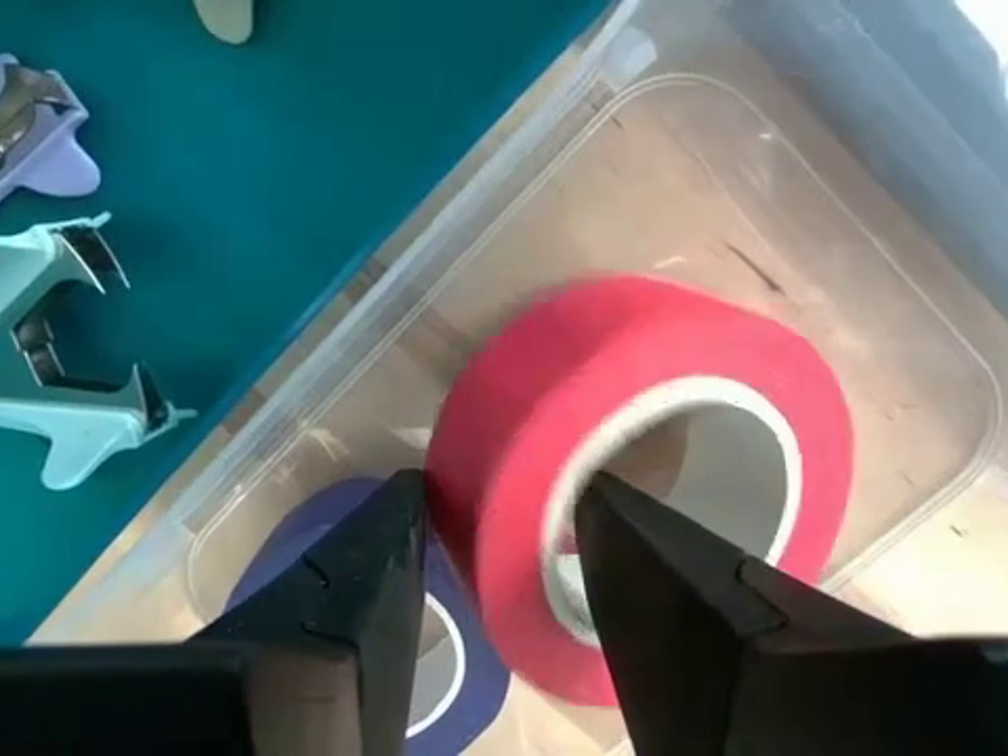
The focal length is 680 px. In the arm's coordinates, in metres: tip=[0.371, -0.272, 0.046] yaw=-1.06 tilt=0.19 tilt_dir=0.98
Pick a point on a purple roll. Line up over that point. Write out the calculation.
Purple roll: at (442, 662)
Spot straight below the gripper: (511, 492)
Gap right in the picture ~ -0.013 m
Gap up in the picture ~ -0.047 m
Picture right, in the arm's axes = (cos(yaw), sin(yaw)) = (cos(-1.06), sin(-1.06)) = (0.489, -0.872)
Picture up, in the arm's axes = (-sin(yaw), cos(yaw)) = (0.872, 0.489)
Move = gap right * picture right + gap up * picture up = -0.013 * (0.489, -0.872) + (-0.047) * (0.872, 0.489) = (-0.047, -0.012) m
Target = tip + move = (0.371, -0.272) + (-0.047, -0.012) = (0.324, -0.284) m
Distance to move = sqrt((-0.047)**2 + (-0.012)**2) = 0.049 m
Lined up before the move (within 0.02 m)? 0.049 >= 0.02, so no
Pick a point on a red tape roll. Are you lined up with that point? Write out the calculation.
Red tape roll: at (664, 400)
Spot straight below the gripper: (511, 492)
Gap right in the picture ~ 0.021 m
Gap up in the picture ~ 0.018 m
Picture right, in the arm's axes = (cos(yaw), sin(yaw)) = (cos(-1.06), sin(-1.06)) = (0.489, -0.872)
Picture up, in the arm's axes = (-sin(yaw), cos(yaw)) = (0.872, 0.489)
Move = gap right * picture right + gap up * picture up = 0.021 * (0.489, -0.872) + 0.018 * (0.872, 0.489) = (0.026, -0.010) m
Target = tip + move = (0.371, -0.272) + (0.026, -0.010) = (0.397, -0.282) m
Distance to move = sqrt(0.026**2 + (-0.010)**2) = 0.028 m
Lined up (within 0.02 m)? 0.028 >= 0.02, so no
